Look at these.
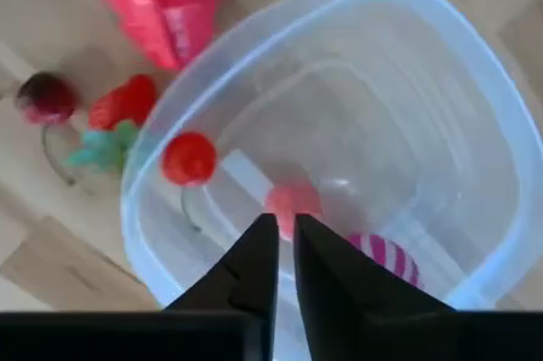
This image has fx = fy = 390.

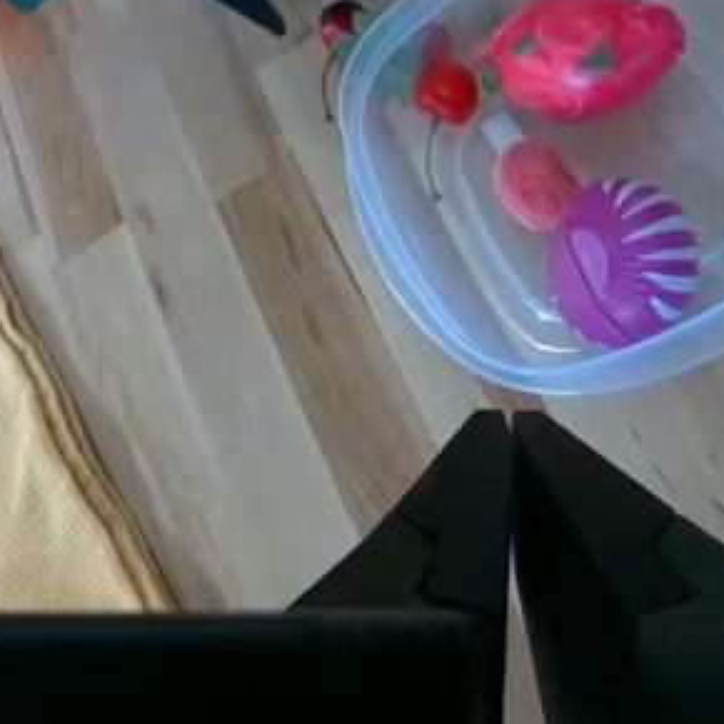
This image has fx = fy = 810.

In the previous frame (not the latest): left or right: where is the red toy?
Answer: left
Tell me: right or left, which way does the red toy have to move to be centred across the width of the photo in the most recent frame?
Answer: left
